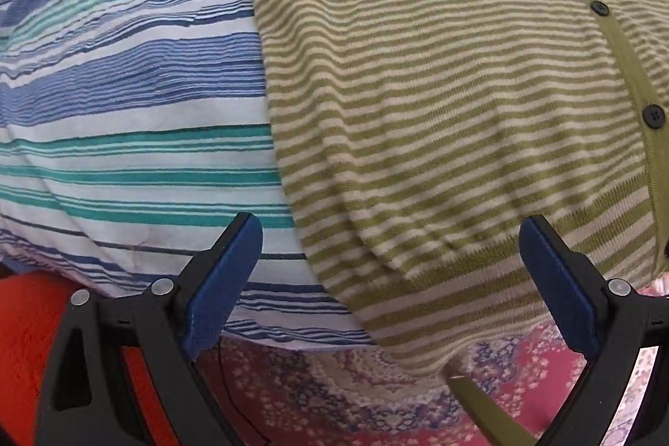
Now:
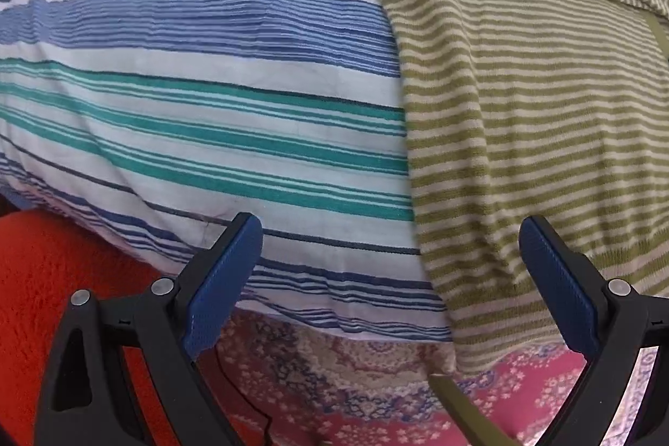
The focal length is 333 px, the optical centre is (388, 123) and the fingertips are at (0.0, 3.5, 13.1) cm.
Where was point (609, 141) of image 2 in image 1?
[507, 108]
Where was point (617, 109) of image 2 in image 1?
[517, 71]
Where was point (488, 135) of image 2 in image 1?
[354, 131]
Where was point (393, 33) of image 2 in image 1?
[263, 55]
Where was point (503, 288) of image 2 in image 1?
[399, 285]
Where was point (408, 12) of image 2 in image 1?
[278, 31]
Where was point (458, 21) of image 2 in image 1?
[318, 28]
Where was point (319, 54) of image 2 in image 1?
[200, 91]
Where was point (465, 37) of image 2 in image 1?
[326, 41]
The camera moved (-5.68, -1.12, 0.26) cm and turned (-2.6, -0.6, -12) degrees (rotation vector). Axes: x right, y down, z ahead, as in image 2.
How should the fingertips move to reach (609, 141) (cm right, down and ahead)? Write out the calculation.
Same point in image 1: (507, 108)
Lens distortion: too large to triangulate
Depth: about 14.6 cm
Right of the camera: about 11.6 cm
Down from the camera: about 0.9 cm
From the fingertips = (right, down, depth) - fingertips = (11.6, 0.9, 14.6) - (0.0, 3.5, 13.1) = (11.6, -2.6, 1.5) cm
Between the fingers? no
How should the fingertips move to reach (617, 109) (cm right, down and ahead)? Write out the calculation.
Same point in image 1: (517, 71)
Lens distortion: too large to triangulate
Depth: about 15.5 cm
Right of the camera: about 12.9 cm
Down from the camera: about -0.8 cm
From the fingertips = (right, down, depth) - fingertips = (12.9, -0.8, 15.5) - (0.0, 3.5, 13.1) = (12.9, -4.3, 2.4) cm
Between the fingers? no
